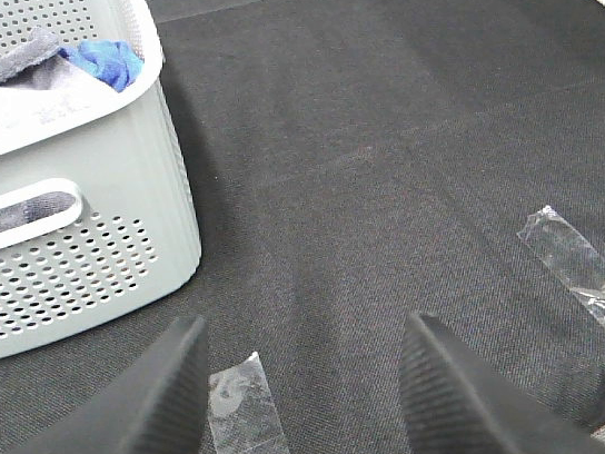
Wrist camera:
the spot at column 576, row 90 / the grey perforated basket at column 95, row 257 distance ... 50.0 centimetres
the smaller bright blue cloth at column 111, row 61 depth from viewpoint ... 50.0 centimetres
the grey perforated basket at column 95, row 257 camera range ... 37.0 centimetres
the spot at column 68, row 148 or the spot at column 479, row 421 farther away ... the spot at column 68, row 148
Distance (the smaller bright blue cloth at column 111, row 61, the grey-blue towel at column 19, row 92) ... 8.3 centimetres
